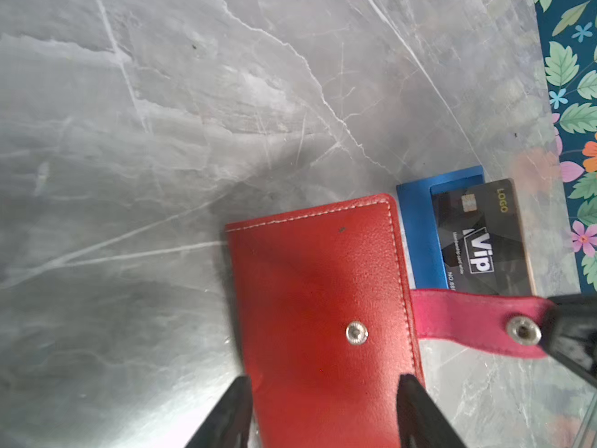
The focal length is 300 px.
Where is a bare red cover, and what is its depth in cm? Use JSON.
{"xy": [319, 262], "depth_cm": 13.0}
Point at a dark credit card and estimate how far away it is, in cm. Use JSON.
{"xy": [476, 212], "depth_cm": 21.3}
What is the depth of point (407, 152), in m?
0.242
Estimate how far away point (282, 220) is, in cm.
13.2
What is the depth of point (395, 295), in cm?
12.6
